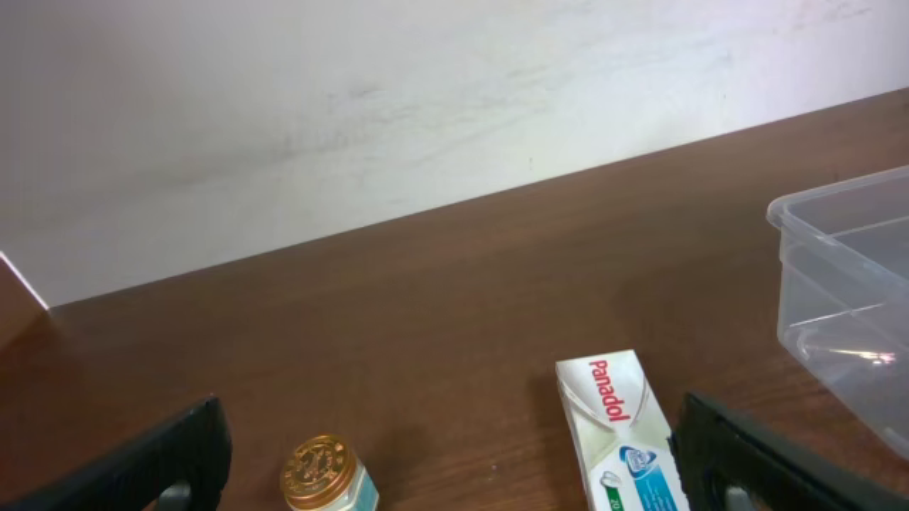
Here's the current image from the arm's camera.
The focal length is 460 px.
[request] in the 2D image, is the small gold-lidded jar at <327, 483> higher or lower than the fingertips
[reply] The small gold-lidded jar at <327, 483> is lower in the 2D image.
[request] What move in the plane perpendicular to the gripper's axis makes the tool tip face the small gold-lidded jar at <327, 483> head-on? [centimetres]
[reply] You'd go 6.4 cm left and 13.1 cm down.
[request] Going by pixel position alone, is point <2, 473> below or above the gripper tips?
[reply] In the picture, point <2, 473> is below the gripper tips.
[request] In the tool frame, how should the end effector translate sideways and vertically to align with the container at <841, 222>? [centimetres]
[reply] Move 23.5 cm right and 3.1 cm down.
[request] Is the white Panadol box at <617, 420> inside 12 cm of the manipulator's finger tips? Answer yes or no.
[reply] No
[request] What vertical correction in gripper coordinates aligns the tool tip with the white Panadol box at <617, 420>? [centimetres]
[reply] Go 11.8 cm down.
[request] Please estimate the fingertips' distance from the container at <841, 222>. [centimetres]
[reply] I'd put it at 30.3 cm.
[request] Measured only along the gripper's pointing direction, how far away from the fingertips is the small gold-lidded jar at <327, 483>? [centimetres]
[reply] 8.6 cm from the fingertips.
